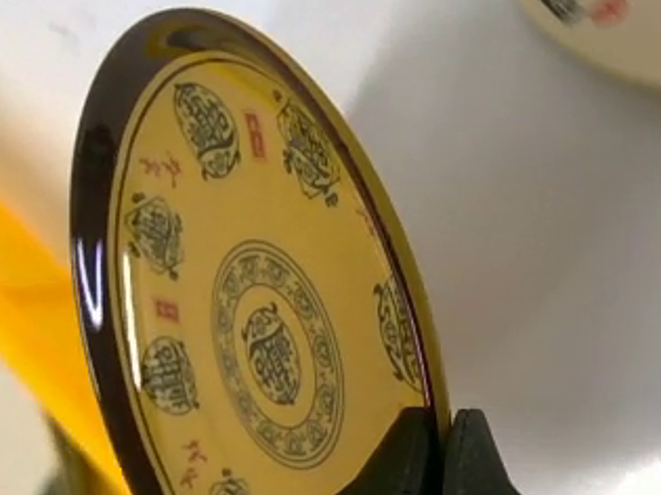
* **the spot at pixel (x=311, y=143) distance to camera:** 16.2 cm
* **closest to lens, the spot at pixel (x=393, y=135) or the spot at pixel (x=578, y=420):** the spot at pixel (x=578, y=420)
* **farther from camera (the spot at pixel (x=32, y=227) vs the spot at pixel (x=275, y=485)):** the spot at pixel (x=32, y=227)
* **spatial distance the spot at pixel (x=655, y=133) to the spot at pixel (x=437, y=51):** 7.9 cm
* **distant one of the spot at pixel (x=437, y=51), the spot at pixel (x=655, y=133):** the spot at pixel (x=437, y=51)
